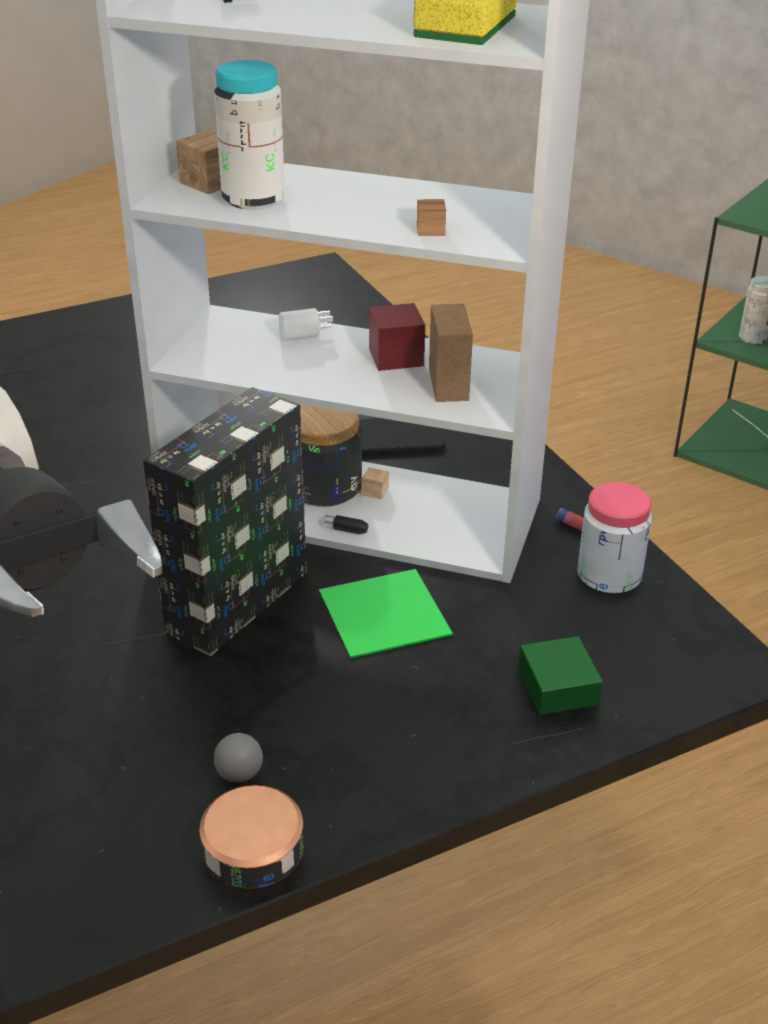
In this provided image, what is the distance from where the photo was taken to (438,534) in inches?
54.84

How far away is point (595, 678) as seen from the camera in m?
1.18

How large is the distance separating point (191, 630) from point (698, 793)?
1305mm

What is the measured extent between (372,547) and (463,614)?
0.14m

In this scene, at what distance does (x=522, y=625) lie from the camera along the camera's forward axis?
128.6cm

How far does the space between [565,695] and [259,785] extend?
0.969ft

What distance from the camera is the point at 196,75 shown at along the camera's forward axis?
4.73 metres

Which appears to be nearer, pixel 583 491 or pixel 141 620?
pixel 141 620

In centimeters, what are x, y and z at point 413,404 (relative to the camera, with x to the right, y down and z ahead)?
(3.0, -10.9, 127.1)

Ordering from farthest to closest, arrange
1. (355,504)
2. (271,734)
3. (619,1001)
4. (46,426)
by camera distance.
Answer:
(619,1001) → (46,426) → (355,504) → (271,734)

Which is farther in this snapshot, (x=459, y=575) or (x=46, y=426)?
(x=46, y=426)

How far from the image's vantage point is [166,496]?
3.786 ft

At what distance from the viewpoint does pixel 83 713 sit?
3.877 ft

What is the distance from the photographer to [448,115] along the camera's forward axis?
4138 mm

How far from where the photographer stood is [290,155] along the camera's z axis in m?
4.64

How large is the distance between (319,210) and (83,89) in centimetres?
356.7

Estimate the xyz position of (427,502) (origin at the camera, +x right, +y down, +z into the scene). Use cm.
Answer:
(5.0, -1.1, 144.1)
